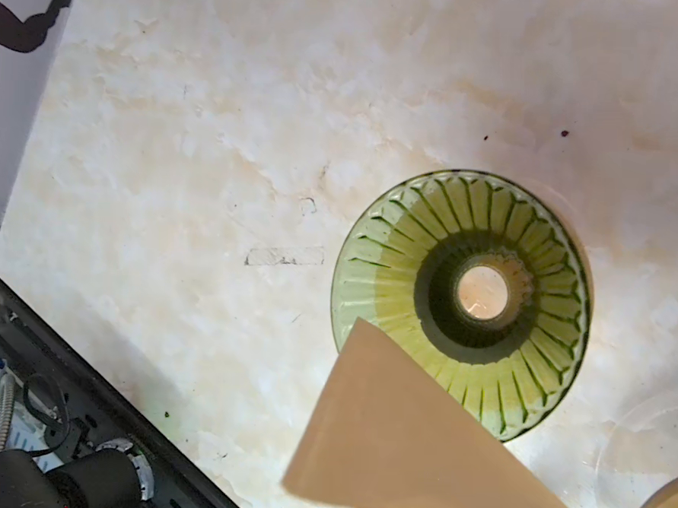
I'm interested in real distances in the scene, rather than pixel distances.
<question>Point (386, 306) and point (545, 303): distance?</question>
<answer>~0.076 meters</answer>
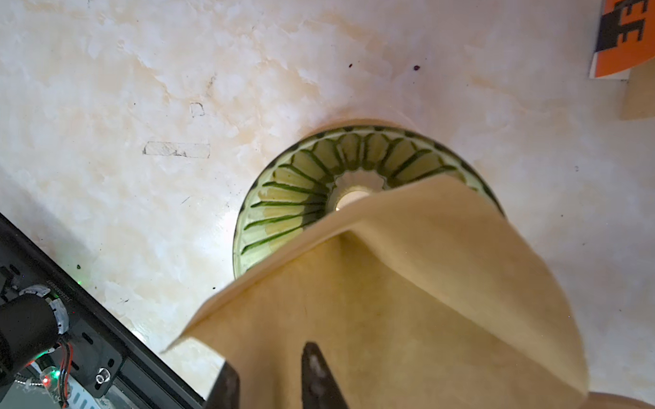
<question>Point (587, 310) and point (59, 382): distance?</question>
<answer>~0.464 meters</answer>
